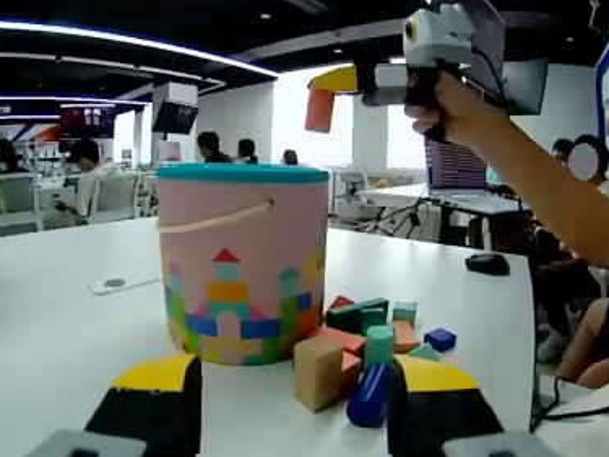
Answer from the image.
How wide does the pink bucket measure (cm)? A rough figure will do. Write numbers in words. Seventeen centimetres.
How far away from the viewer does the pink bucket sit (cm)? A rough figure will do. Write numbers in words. Thirty-one centimetres.
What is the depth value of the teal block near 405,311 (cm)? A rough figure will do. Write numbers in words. Forty centimetres.
